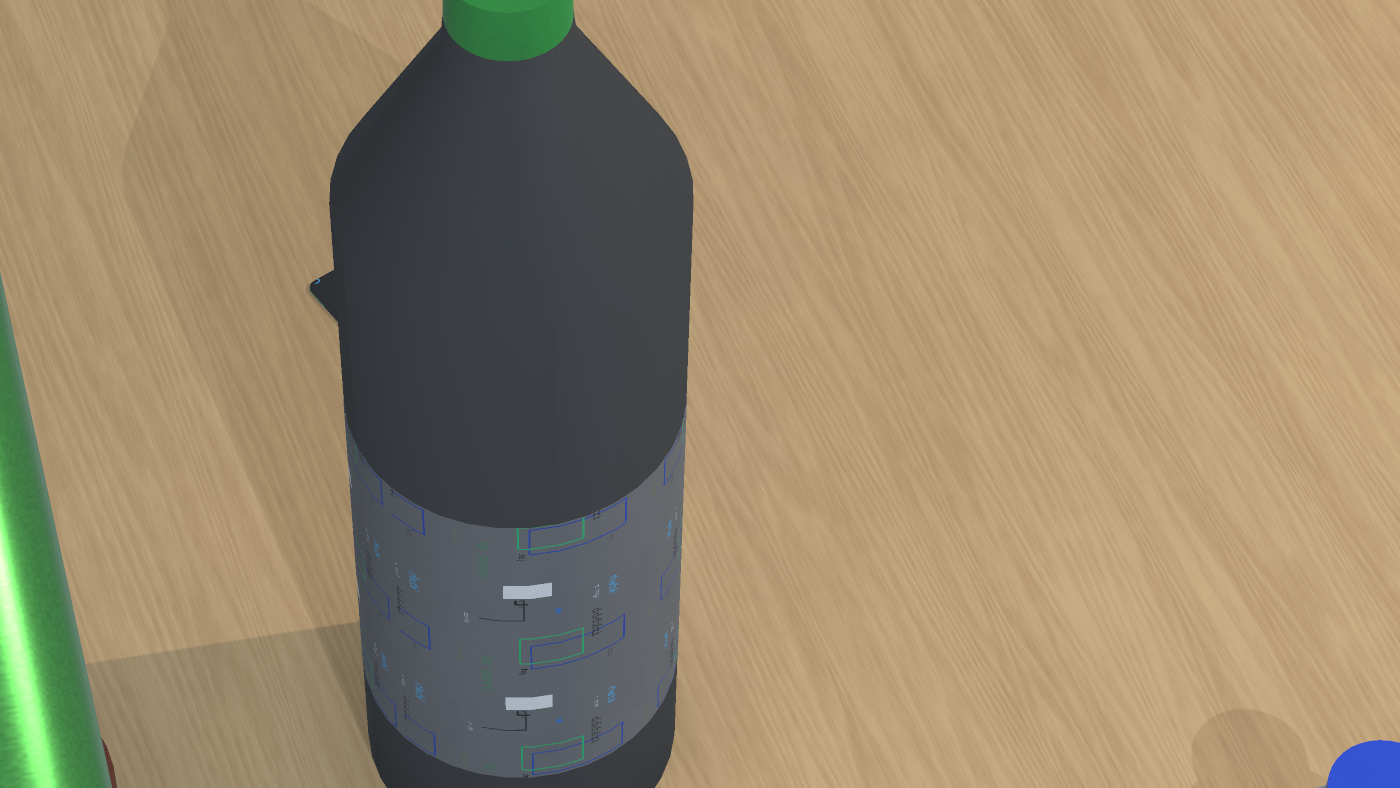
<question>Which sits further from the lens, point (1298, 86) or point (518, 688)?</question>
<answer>Point (1298, 86)</answer>
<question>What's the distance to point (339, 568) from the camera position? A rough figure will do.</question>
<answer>118 cm</answer>
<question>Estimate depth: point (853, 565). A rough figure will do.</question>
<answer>119 cm</answer>
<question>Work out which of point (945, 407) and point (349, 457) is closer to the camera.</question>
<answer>Point (349, 457)</answer>
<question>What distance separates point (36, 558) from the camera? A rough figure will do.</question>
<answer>56 cm</answer>
